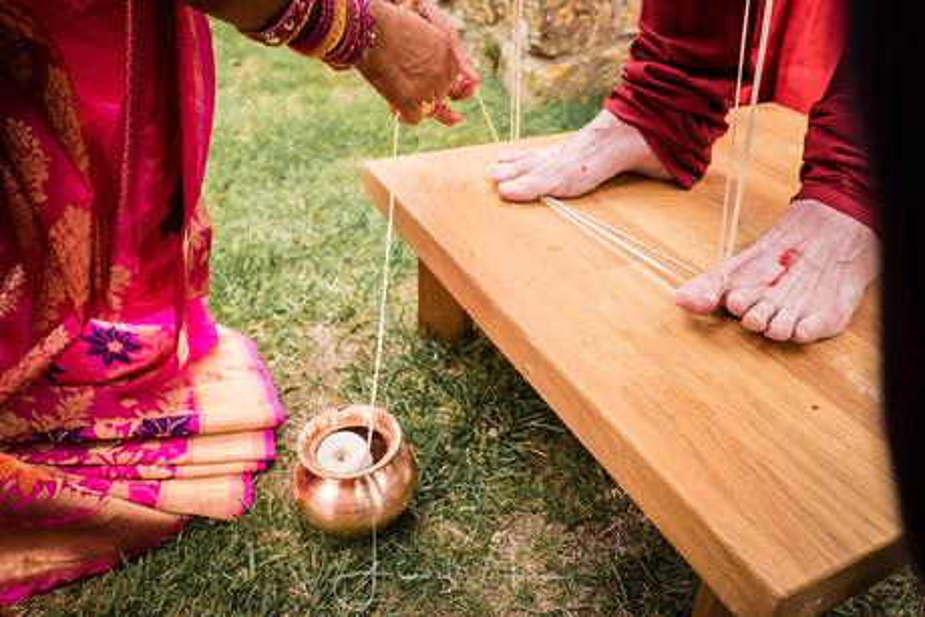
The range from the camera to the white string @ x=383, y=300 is 1047mm.
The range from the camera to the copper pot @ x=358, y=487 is 899mm.
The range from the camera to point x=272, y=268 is 1336mm.
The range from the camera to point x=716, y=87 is 1079mm.
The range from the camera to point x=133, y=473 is 1001mm.
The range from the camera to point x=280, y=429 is 1085mm.
